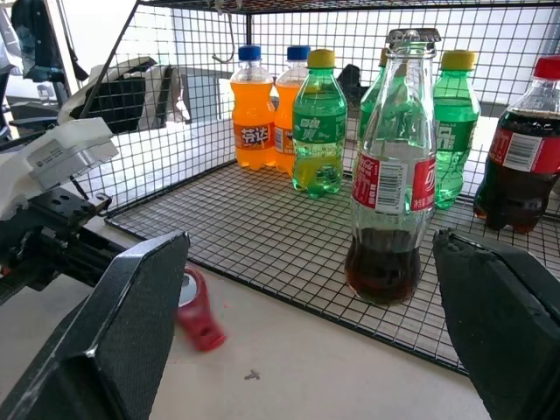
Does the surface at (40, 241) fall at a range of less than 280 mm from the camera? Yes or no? Yes.
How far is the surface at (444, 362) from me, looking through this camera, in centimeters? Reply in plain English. The surface at (444, 362) sits 20.9 cm from the camera.
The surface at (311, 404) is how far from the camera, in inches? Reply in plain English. Seen from the camera, the surface at (311, 404) lies at a depth of 7.4 in.
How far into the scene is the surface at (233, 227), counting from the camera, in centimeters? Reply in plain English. Relative to the camera, the surface at (233, 227) sits at a depth of 35.2 cm.
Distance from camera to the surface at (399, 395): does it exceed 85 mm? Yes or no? Yes.
